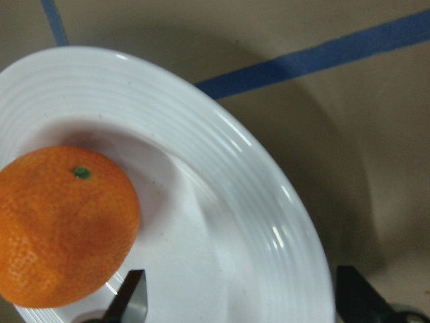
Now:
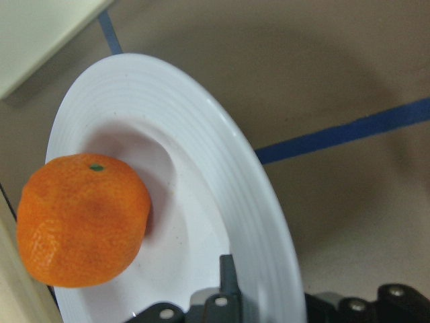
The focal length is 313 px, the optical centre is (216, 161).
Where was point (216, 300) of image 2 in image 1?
on the gripper
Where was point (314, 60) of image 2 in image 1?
out of view
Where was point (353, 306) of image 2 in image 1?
on the gripper
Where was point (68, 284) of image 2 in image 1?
moved
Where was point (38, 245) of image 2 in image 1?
moved
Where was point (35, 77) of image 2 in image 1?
out of view
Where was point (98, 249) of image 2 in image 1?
moved
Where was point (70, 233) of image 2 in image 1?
moved
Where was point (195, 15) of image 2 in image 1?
out of view
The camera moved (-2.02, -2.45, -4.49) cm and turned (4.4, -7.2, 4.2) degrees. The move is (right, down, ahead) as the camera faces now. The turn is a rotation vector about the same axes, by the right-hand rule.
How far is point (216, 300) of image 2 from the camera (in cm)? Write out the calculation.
Match in image 1: it moves with the camera, so can't triangulate
Depth ≈ 11.3 cm
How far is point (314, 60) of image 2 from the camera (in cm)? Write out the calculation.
Match in image 1: out of view, so can't triangulate
Depth ≈ 16.2 cm
